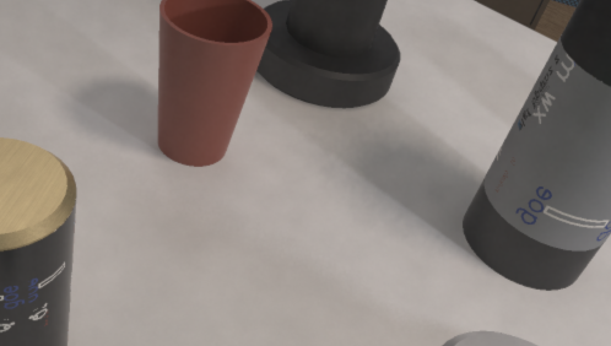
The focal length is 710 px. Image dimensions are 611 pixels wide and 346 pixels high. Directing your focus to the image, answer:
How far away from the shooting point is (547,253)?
47.7 centimetres

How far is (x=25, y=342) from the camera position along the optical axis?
307 millimetres

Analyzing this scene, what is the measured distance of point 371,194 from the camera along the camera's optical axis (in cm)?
53.1

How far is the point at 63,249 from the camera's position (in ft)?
0.96

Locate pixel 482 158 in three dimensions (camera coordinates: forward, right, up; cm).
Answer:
(60.3, 14.6, 1.2)

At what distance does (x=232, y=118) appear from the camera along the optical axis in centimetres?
48.7

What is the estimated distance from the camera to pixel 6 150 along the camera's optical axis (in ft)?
0.97

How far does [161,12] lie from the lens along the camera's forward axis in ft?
1.45

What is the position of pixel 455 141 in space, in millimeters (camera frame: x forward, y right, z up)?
(613, 126, 27)

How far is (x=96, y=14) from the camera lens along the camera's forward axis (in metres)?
0.63

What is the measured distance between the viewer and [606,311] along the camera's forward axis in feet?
1.64

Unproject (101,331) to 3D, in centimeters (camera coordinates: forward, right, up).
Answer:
(38.4, -11.1, -8.7)
